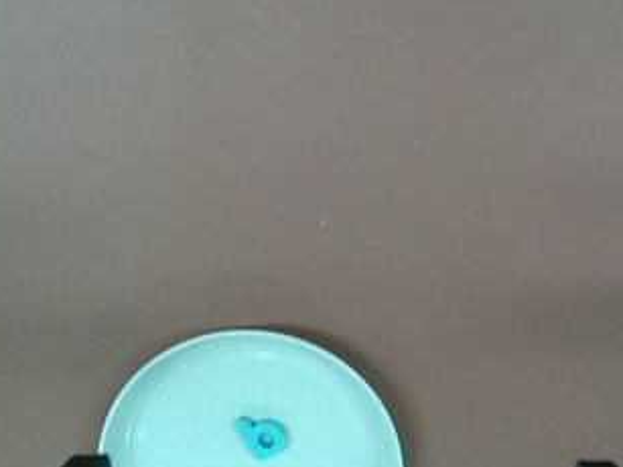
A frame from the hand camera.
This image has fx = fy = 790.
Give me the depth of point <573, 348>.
Close to 0.502m.
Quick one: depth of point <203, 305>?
Around 0.525m.
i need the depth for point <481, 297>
The camera is 0.501m from point <481, 297>.
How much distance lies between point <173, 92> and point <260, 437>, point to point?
roughly 0.232m
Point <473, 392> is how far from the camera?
It's 0.517m away.
